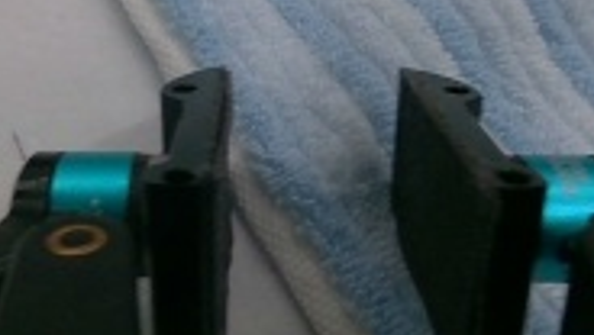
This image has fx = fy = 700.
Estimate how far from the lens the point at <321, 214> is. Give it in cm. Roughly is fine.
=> Approximately 11 cm.
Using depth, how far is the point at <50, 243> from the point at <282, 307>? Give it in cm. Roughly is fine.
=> Approximately 5 cm.
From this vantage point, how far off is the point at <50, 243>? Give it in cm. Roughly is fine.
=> Approximately 7 cm.
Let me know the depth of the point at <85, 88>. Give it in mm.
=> Approximately 119 mm.
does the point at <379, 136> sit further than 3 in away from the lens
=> Yes.
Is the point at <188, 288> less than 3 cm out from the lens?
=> No.
